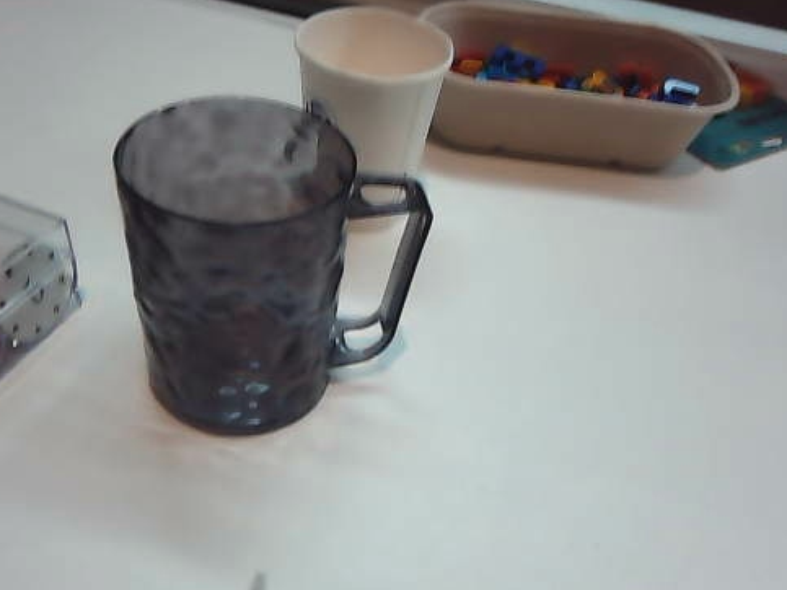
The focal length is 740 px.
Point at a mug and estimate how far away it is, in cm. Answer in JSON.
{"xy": [245, 269], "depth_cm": 22.2}
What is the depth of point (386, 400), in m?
0.30
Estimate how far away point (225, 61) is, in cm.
50.1
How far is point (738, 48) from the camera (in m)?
0.60
